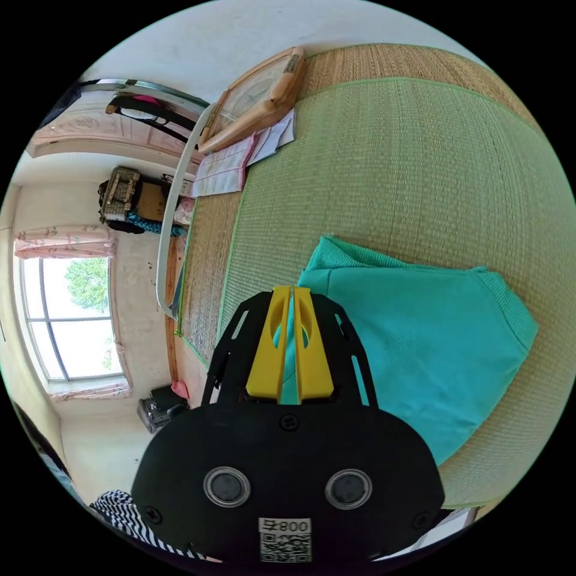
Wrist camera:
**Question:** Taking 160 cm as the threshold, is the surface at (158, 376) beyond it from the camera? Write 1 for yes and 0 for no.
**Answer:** 1

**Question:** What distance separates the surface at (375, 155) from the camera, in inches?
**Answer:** 7.9 in

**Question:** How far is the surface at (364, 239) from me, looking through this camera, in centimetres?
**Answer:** 22.3 cm

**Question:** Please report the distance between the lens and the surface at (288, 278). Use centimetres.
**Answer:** 30.5 cm

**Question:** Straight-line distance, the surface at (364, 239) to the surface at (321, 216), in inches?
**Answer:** 3.3 in

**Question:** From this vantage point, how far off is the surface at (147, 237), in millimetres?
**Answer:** 2083 mm

